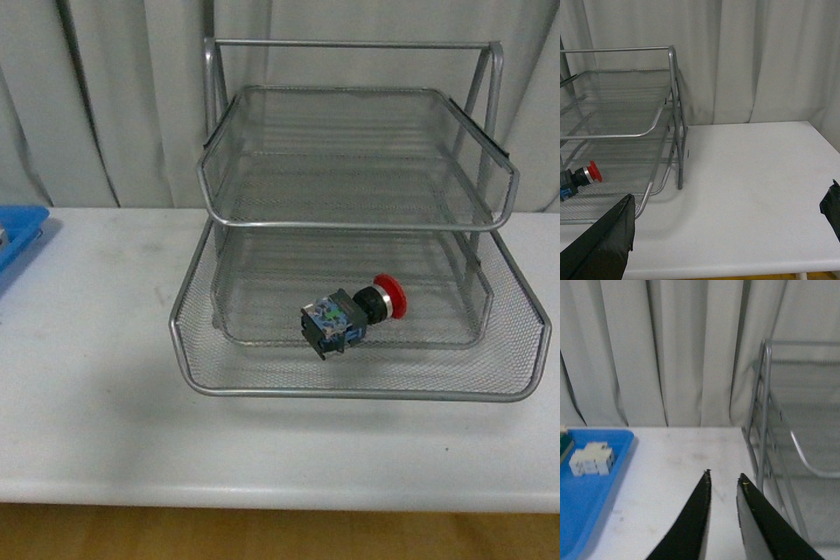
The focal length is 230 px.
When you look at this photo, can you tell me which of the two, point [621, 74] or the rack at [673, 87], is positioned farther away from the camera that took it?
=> point [621, 74]
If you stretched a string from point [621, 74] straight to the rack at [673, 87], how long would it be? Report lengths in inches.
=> 9.0
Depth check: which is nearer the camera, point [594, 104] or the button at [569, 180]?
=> button at [569, 180]
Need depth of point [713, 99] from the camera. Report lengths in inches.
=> 27.8
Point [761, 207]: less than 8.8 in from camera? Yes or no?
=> No
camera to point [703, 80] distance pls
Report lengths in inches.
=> 26.4
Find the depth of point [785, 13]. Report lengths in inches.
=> 22.6
